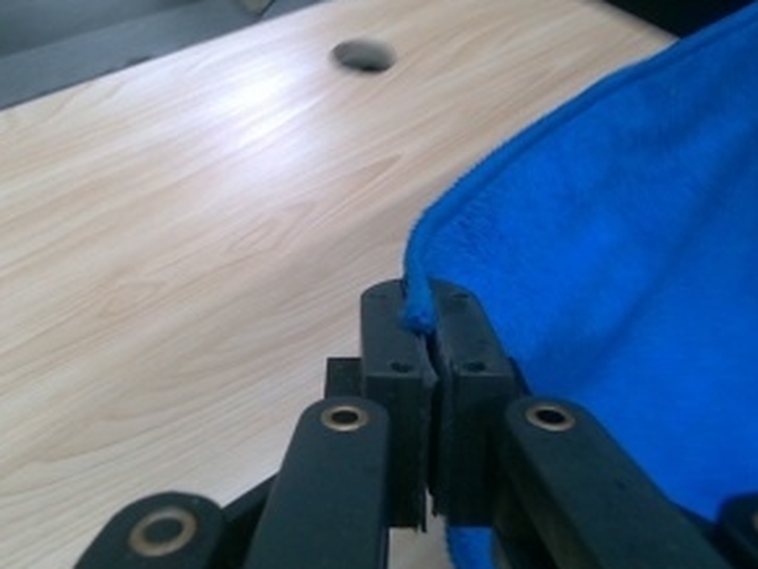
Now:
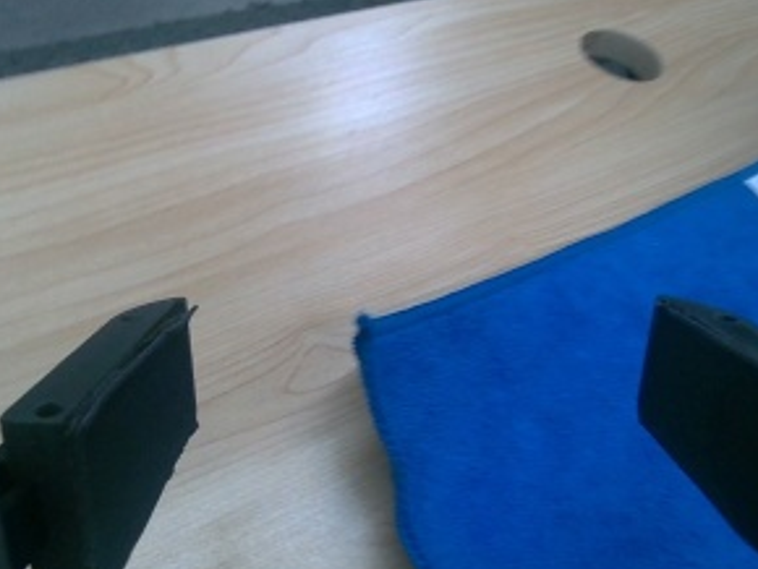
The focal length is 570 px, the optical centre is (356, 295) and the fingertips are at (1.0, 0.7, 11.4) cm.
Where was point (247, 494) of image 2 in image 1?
[78, 377]
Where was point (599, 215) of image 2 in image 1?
[333, 170]
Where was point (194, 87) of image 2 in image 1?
[30, 133]
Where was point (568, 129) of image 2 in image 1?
[315, 117]
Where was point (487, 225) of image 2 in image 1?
[250, 191]
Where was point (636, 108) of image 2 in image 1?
[369, 94]
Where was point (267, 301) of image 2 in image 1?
[91, 263]
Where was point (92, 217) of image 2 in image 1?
out of view
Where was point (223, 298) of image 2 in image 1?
[59, 267]
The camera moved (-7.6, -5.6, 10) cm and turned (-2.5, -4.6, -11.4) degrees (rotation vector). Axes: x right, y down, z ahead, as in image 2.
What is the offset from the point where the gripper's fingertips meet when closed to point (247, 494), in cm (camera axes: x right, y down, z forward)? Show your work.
In image 1: (78, 377)
Lens distortion: small
With the camera's turn undone = (78, 377) rotated by (2.5, 4.6, 11.4) degrees = (125, 300)
Disparity in y = 300 − 494 = -194 px
Pixels from centre = 300 − 295 = 5 px
Depth = (focal length × move down − pixels from centre × move ahead) / disparity = (570 × (-5.6) − 5 × 10) / (-194) = (-3192 − 50) / (-194) = -3242 / (-194) = 16.7 cm
Right of the camera = (x − centre x) × depth / focal length = (247 − 356) × 16.7 / 570 = -3.2 cm
Down from the camera = (y − centre y) × depth / focal length = (494 − 295) × 16.7 / 570 = 5.8 cm
From the fingertips = (right, down, depth) − fingertips = (-3.2, 5.8, 16.7) − (1.0, 0.7, 11.4) = (-4.2, 5.1, 5.3) cm
If I closed now, would that point be between the fingertips? no
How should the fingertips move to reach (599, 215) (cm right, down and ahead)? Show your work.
In image 1: (333, 170)
Lens distortion: small
With the camera's turn undone = (333, 170) rotated by (2.5, 4.6, 11.4) degrees = (406, 146)
Disparity in x = 406 − 599 = -193 px
Pixels from centre = 406 − 356 = 50 px
Depth = (focal length × move right − pixels from centre × move ahead) / disparity = (570 × (-7.6) − 50 × 10) / (-193) = (-4332 − 500) / (-193) = -4832 / (-193) = 25.0 cm
Right of the camera = (x − centre x) × depth / focal length = (599 − 356) × 25.0 / 570 = 10.7 cm
Down from the camera = (y − centre y) × depth / focal length = (215 − 295) × 25.0 / 570 = -3.5 cm
From the fingertips = (right, down, depth) − fingertips = (10.7, -3.5, 25.0) − (1.0, 0.7, 11.4) = (9.7, -4.2, 13.6) cm
If I closed now, would that point be between the fingertips? no
